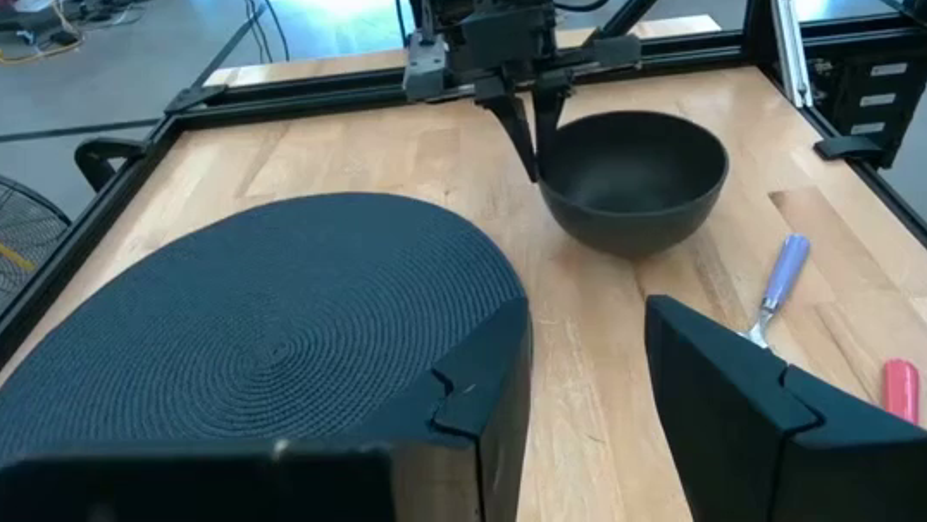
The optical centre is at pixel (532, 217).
(1) Give the pink handle's coordinates in the camera frame, in meters, with axes x right, y down, z forward.
Solution: [0.227, 0.095, 0.340]
